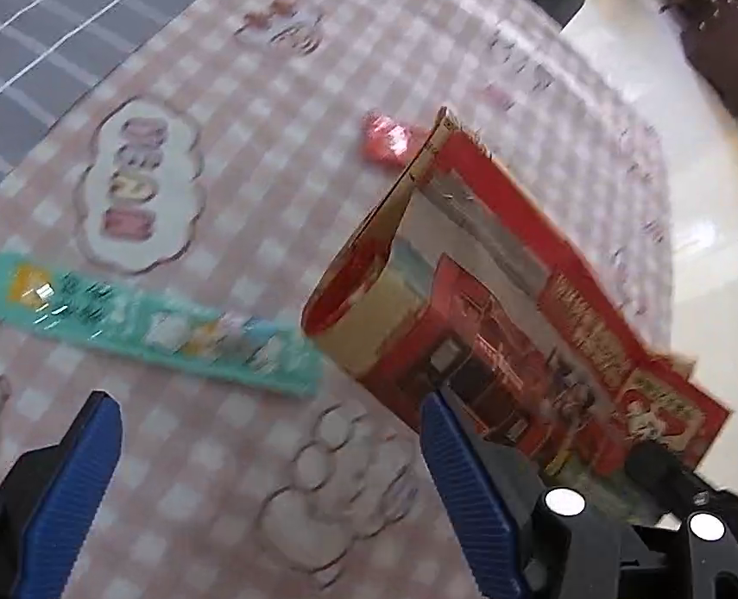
Q: Quick one: depth of point column 690, row 120?
A: 254.2 cm
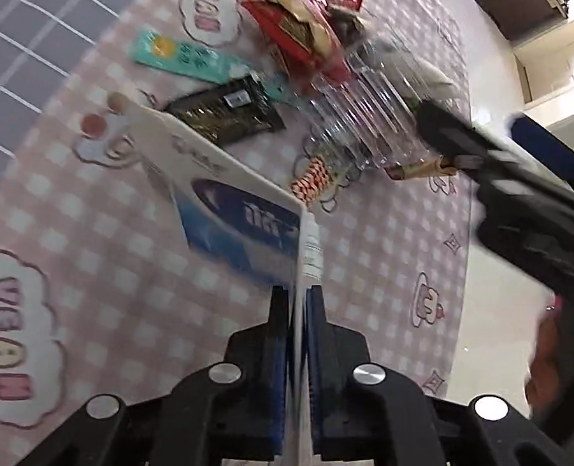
Q: Quick one: depth of point column 373, row 188?
A: 35.7 cm
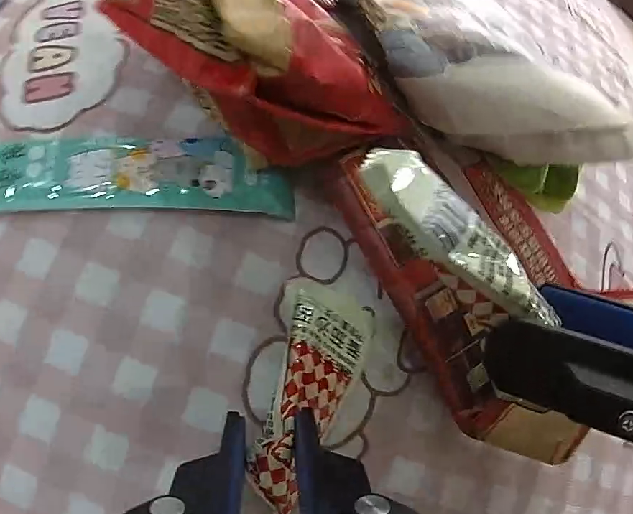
Q: Quick one: depth of point column 547, row 366?
A: 8.8 cm
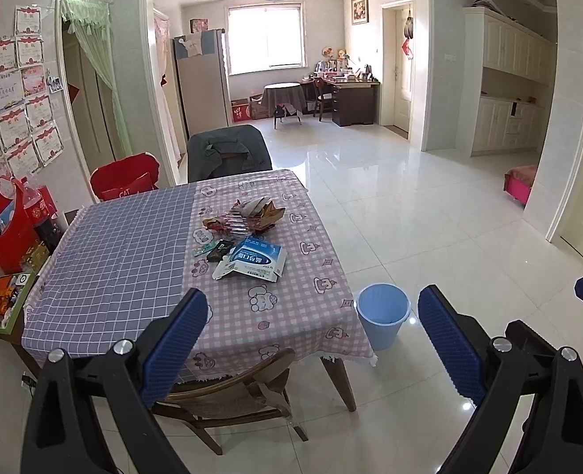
Q: Quick one: depth of point column 387, row 172?
A: 274.4 cm
